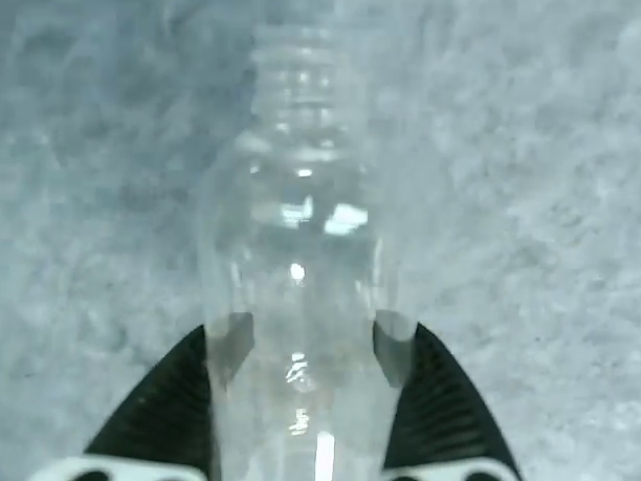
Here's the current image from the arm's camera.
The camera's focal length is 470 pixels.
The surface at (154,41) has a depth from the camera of 0.11 m.
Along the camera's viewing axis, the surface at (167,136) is 0.12 m out.
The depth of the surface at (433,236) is 0.12 m.
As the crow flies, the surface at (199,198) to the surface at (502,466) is 0.09 m.
